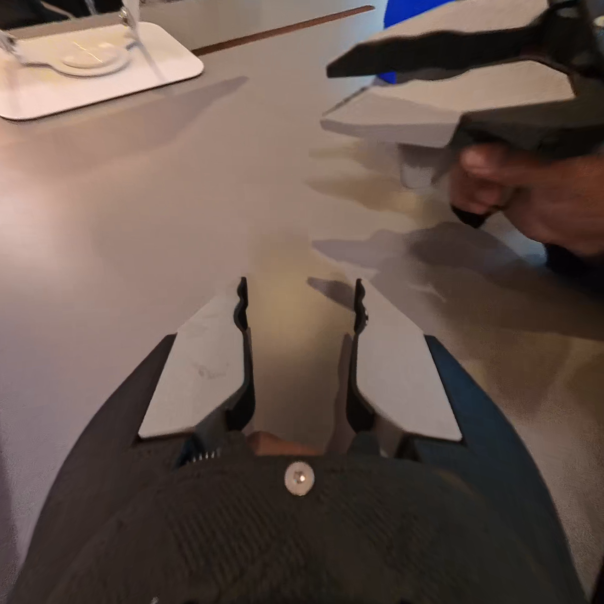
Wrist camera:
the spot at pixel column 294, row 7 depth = 0.444 m.
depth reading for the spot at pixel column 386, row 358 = 0.082 m.
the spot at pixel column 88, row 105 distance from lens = 0.274 m.
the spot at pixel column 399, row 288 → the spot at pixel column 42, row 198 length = 0.305 m.
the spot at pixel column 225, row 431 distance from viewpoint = 0.069 m.
